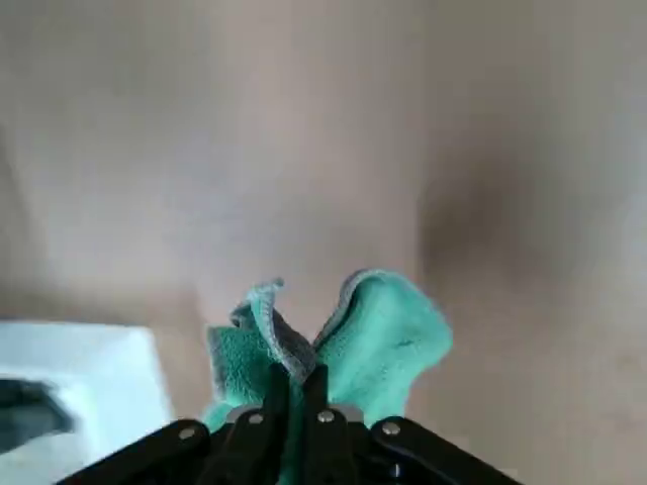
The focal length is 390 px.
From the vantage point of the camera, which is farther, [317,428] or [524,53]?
[524,53]

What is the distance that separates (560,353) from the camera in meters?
0.298

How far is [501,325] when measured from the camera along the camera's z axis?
304mm

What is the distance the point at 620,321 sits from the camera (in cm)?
27.8

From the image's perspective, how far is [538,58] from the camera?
23.9 cm

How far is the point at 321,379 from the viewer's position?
0.446ft

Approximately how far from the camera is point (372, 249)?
312 millimetres

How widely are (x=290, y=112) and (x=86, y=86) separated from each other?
187 millimetres

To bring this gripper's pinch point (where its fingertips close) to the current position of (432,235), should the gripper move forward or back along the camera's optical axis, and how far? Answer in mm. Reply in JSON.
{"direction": "forward", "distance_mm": 140}

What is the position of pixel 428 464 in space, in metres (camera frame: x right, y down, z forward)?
(0.023, 0.050, 0.088)

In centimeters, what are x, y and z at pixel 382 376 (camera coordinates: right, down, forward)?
(2.4, 5.4, 15.9)

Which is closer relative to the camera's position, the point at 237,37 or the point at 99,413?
the point at 237,37

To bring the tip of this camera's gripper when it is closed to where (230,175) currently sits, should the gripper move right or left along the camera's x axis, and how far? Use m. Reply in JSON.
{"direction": "left", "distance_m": 0.069}

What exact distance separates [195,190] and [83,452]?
408mm

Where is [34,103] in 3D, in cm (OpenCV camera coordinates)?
(-26.4, -12.8, 35.3)

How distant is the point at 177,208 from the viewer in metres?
0.350

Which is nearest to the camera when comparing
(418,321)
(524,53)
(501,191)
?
(418,321)

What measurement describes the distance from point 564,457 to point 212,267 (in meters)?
0.345

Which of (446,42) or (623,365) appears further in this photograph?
(623,365)

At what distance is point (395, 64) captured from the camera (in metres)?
0.262

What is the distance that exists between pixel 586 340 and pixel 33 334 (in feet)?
1.681

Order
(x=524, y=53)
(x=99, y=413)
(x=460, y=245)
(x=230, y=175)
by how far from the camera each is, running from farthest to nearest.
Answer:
(x=99, y=413)
(x=230, y=175)
(x=460, y=245)
(x=524, y=53)

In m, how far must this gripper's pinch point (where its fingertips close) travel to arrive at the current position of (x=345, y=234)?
0.172

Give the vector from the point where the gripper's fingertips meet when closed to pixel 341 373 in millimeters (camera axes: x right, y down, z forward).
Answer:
(15, -5, -5)

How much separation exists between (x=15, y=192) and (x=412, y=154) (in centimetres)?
39.8

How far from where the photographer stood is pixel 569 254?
27.2cm

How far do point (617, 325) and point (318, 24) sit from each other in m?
0.300
